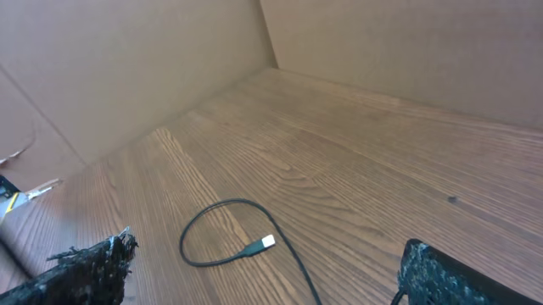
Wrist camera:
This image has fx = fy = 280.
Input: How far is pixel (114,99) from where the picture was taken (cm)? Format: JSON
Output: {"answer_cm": 73.1}
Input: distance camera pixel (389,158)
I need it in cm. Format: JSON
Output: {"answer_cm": 40.9}
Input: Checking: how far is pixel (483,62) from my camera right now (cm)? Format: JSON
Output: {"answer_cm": 37.7}
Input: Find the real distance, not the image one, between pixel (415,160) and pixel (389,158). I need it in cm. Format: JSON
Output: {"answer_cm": 3.5}
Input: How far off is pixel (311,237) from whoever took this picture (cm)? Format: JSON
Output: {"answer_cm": 34.2}
